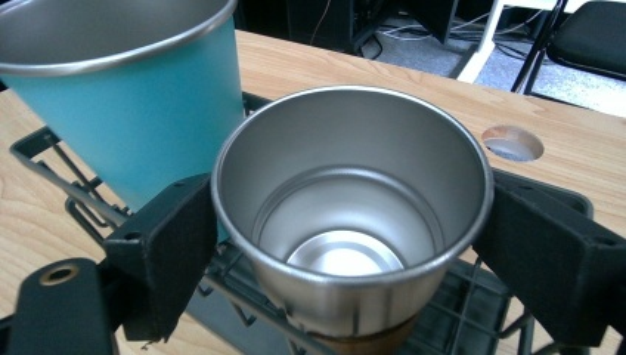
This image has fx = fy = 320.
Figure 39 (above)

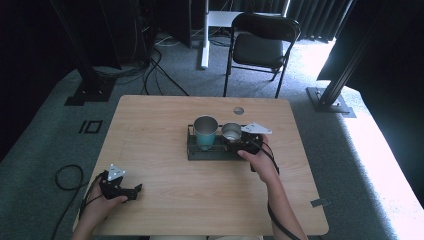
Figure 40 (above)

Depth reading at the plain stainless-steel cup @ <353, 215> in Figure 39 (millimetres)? 138
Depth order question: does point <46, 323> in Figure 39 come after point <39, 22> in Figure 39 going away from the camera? No.
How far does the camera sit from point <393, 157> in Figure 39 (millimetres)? 130
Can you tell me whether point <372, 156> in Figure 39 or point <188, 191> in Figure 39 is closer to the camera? point <188, 191> in Figure 39
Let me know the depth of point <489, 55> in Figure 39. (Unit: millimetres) 1569
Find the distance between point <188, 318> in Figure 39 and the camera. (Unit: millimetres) 192
